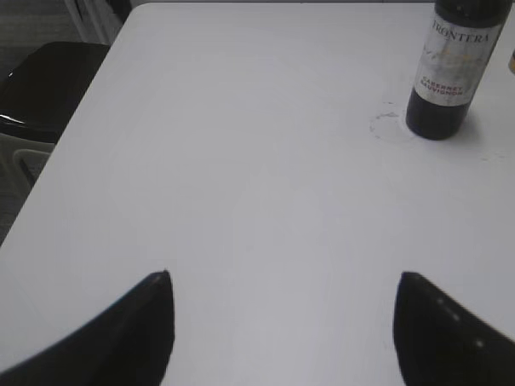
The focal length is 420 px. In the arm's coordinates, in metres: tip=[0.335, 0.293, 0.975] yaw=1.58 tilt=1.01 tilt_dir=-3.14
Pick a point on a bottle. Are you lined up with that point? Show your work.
Bottle: at (466, 25)
Spot straight below the gripper: below the picture
Offset right in the picture ≈ 0.161 m
Offset up in the picture ≈ 0.286 m
Picture right, in the arm's axes = (cos(yaw), sin(yaw)) = (cos(1.58), sin(1.58)) = (-0.009, 1.000)
Picture up, in the arm's axes = (-sin(yaw), cos(yaw)) = (-1.000, -0.009)
Move = offset right × picture right + offset up × picture up = 0.161 × (-0.009, 1.000) + 0.286 × (-1.000, -0.009) = (-0.287, 0.158) m
Goal = tip + move = (0.335, 0.293) + (-0.287, 0.158) = (0.048, 0.451) m
Distance to move = √((-0.287)² + 0.158²) = 0.328 m
Lined up (within 0.02 m)? 0.328 ≥ 0.02, so no
